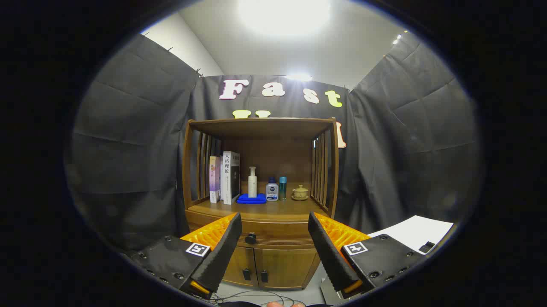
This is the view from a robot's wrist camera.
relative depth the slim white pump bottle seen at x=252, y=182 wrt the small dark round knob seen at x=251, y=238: 31.3cm.
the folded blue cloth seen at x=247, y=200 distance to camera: 61.5cm.
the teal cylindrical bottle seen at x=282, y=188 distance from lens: 68.4cm.
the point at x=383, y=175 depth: 84.7cm.
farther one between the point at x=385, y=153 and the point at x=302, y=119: The point at x=385, y=153.
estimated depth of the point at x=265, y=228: 41.5cm.
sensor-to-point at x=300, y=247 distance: 40.1cm.
